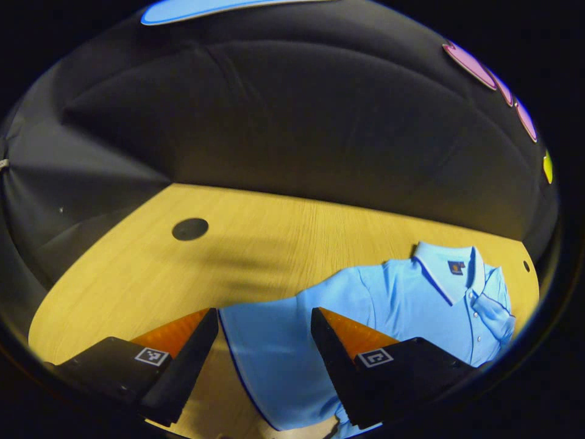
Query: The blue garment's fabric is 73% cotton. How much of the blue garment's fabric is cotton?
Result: The fabric is 73% cotton.
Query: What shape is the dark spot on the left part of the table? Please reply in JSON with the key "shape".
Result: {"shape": "round"}
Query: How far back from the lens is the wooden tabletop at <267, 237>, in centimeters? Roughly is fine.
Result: 25
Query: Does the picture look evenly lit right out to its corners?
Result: No, the corners are black
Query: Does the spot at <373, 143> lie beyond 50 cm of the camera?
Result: no
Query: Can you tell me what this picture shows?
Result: A wide-angle view from a gripper with black and orange fingers, over a light blue collared shirt lying on a wooden table with a dark covering behind it.
